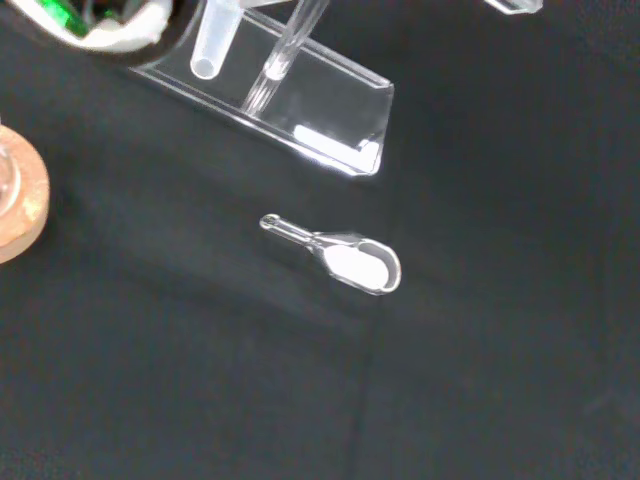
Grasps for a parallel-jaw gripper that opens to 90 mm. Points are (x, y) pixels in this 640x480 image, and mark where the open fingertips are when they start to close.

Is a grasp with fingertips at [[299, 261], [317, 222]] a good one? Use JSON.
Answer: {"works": true}

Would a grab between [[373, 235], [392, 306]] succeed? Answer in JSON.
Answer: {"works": true}

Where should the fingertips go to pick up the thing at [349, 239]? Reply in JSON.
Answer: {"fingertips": [[303, 266], [313, 222]]}

